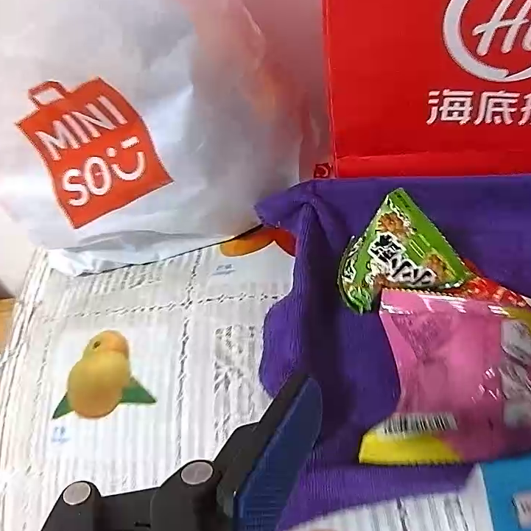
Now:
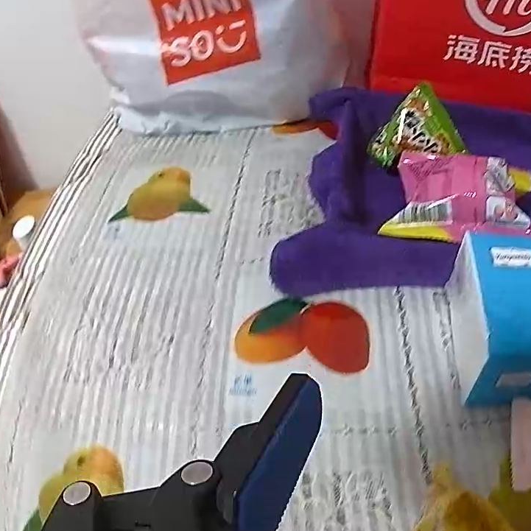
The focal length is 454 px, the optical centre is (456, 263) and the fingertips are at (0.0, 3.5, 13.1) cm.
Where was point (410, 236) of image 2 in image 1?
[402, 461]
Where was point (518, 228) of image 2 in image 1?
out of view
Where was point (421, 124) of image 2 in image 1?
[403, 252]
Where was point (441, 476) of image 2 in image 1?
out of view
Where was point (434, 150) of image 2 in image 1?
[425, 284]
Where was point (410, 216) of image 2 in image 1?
[399, 427]
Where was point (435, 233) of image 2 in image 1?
[436, 453]
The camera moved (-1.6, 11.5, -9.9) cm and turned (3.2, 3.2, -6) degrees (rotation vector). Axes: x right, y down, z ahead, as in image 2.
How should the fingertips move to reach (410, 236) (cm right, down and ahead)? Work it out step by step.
In image 1: (402, 461)
Lens distortion: large, but it has little effect on this depth
With the camera's turn undone = (402, 461) rotated by (-3.2, -3.2, 6) degrees = (352, 486)
Parallax in y = 486 - 236 = 250 px
Pixels from centre = 486 - 263 = 223 px
Depth = (focal length · move down - pixels from centre · move ahead) / parallax = (454 · 11.5 - 223 · (-9.9)) / 250 = (5221 - (-2207.7)) / 250 = 7428.7 / 250 = 29.7 cm
Right of the camera = (x - centre x) · depth / focal length = (410 - 456) · 29.7 / 454 = -3.0 cm
Down from the camera = (y - centre y) · depth / focal length = (236 - 263) · 29.7 / 454 = -1.8 cm
From the fingertips = (right, down, depth) - fingertips = (-3.0, -1.8, 29.7) - (0.0, 3.5, 13.1) = (-3.0, -5.3, 16.6) cm
Would the fingertips close on that exact spot? no
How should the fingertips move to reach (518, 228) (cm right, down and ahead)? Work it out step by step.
In image 1: out of view, so can't triangulate
Depth ≈ 29.0 cm
Right of the camera = (x - centre x) · depth / focal length = (518 - 456) · 29.0 / 454 = 4.0 cm
Down from the camera = (y - centre y) · depth / focal length = (228 - 263) · 29.0 / 454 = -2.2 cm
From the fingertips = (right, down, depth) - fingertips = (4.0, -2.2, 29.0) - (0.0, 3.5, 13.1) = (4.0, -5.7, 15.9) cm
Would the fingertips close on that exact spot? no
